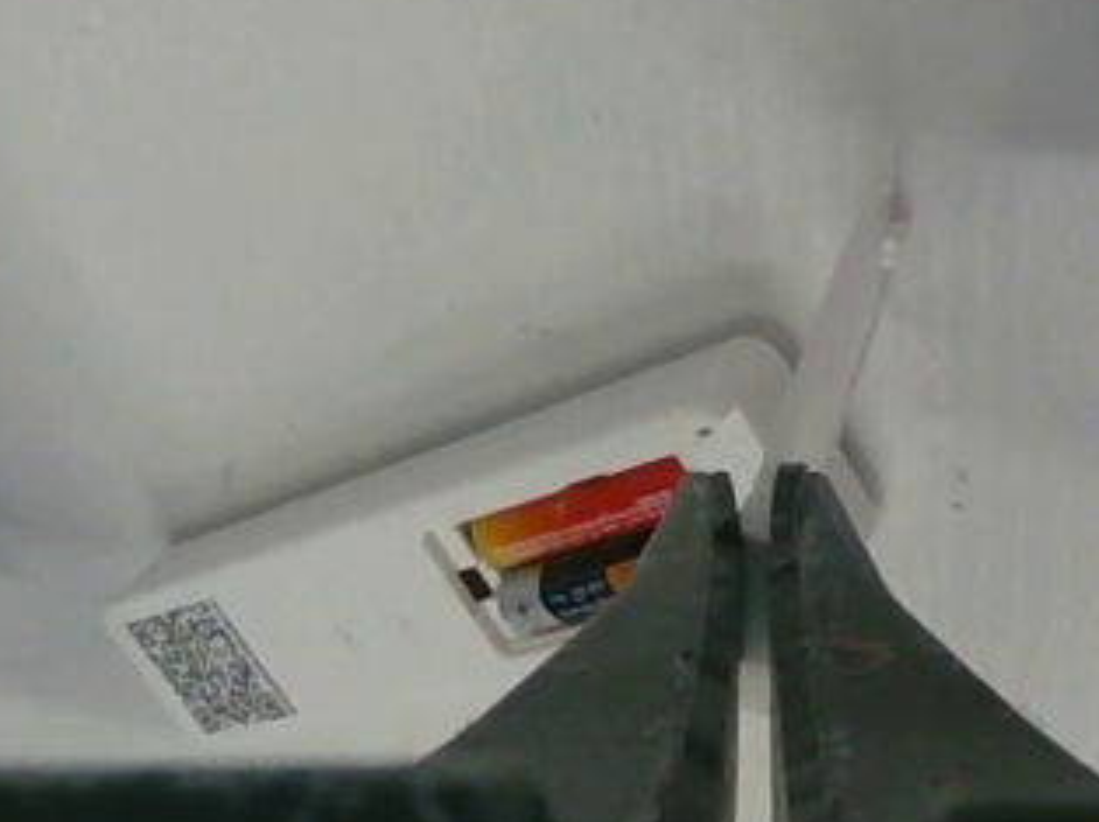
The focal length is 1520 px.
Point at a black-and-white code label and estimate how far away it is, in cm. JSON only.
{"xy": [215, 676], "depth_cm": 26.8}
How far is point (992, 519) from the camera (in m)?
0.21
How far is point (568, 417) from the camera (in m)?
0.22
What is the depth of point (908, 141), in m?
0.19
